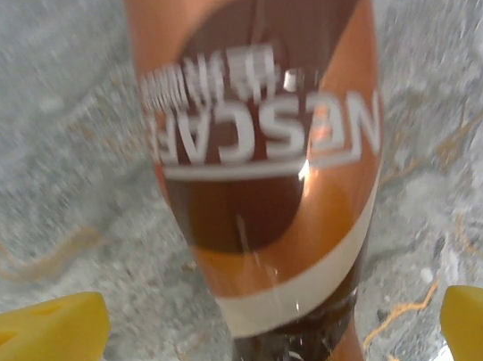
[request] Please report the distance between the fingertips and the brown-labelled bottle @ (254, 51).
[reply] 6.6 cm.
